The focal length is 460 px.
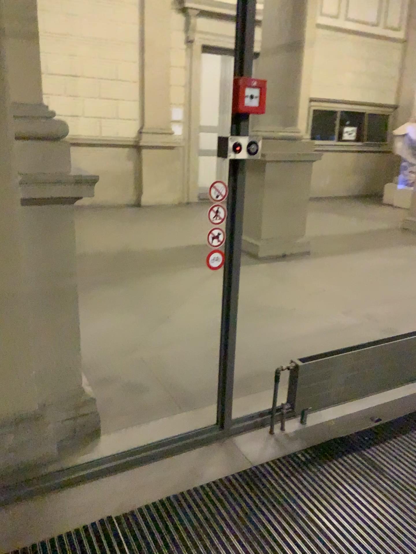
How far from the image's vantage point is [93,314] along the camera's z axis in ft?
12.8

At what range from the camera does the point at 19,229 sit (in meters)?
1.93

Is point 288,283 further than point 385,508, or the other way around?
point 288,283

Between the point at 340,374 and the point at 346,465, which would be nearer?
the point at 346,465

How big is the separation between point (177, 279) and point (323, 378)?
8.55 ft

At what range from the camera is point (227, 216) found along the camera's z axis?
2.08 metres

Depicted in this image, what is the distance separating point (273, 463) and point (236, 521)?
1.35 ft

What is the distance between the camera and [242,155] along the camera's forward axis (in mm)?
1944

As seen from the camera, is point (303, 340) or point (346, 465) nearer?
point (346, 465)

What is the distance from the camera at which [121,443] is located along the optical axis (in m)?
2.29

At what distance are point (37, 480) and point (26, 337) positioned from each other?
2.05 ft

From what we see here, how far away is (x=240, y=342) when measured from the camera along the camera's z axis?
3439 millimetres

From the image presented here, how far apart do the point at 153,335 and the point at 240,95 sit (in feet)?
7.04

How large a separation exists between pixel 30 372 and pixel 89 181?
92cm

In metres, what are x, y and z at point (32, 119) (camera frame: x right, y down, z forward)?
(-0.73, -0.63, 1.91)

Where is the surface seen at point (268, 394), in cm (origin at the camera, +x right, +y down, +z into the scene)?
(38, 75, 282)

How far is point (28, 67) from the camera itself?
6.28 feet

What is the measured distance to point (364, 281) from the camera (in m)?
5.00

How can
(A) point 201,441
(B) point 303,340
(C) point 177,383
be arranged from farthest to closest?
(B) point 303,340, (C) point 177,383, (A) point 201,441

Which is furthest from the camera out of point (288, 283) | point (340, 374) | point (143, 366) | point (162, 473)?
point (288, 283)

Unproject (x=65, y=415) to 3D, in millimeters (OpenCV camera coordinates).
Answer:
(-695, 707, 2246)

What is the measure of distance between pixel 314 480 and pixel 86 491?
102 cm

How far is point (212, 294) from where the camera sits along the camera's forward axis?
4.48 meters
